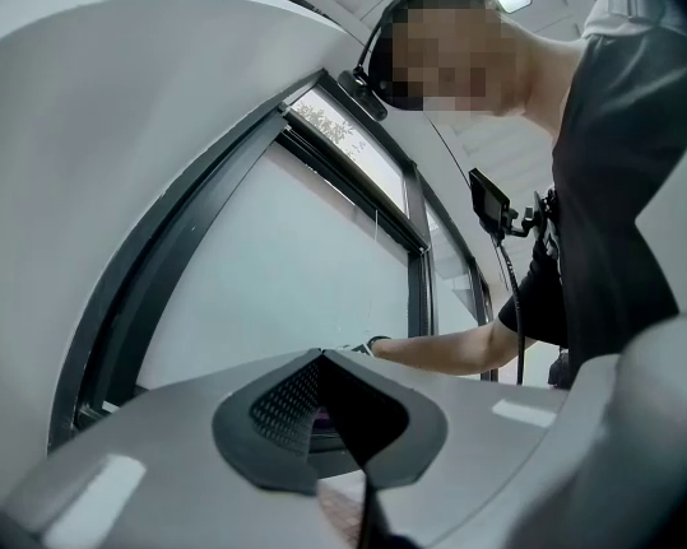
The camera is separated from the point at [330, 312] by 20.6 in.
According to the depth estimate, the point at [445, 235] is 79.1 in from the camera.
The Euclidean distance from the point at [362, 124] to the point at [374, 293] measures 46.7 in.
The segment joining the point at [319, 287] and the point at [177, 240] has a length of 13.8 in.
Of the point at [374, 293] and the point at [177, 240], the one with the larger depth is the point at [374, 293].
